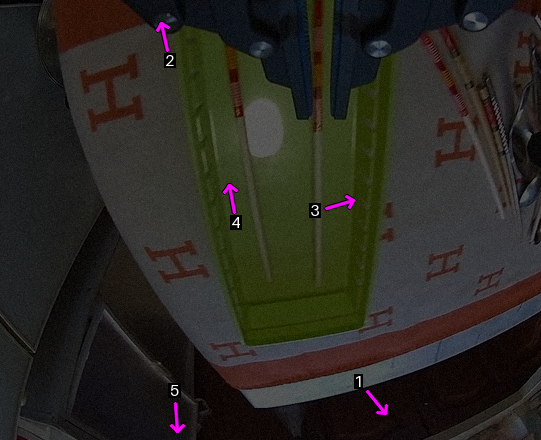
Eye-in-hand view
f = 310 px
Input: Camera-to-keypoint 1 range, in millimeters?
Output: 803 mm
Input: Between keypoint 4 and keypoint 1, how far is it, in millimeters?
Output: 942 mm
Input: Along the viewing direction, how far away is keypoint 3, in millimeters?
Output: 238 mm
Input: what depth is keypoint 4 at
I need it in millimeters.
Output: 226 mm
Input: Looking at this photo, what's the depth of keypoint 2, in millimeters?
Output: 64 mm
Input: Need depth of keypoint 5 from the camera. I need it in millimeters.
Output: 737 mm
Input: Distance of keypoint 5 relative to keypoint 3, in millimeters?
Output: 888 mm
